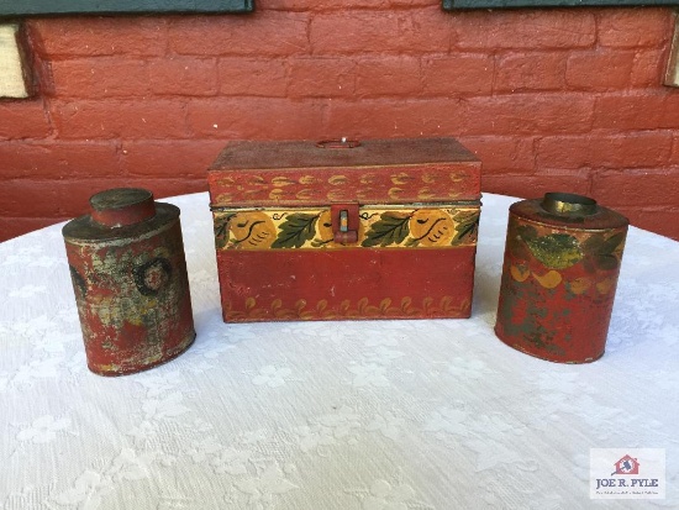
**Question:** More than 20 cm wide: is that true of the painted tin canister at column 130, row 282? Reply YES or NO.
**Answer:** NO

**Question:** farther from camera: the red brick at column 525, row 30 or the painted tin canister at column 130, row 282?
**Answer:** the red brick

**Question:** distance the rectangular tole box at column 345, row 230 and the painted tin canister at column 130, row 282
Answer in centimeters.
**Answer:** 19.9 cm

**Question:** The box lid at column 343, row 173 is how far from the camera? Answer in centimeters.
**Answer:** 72.9 cm

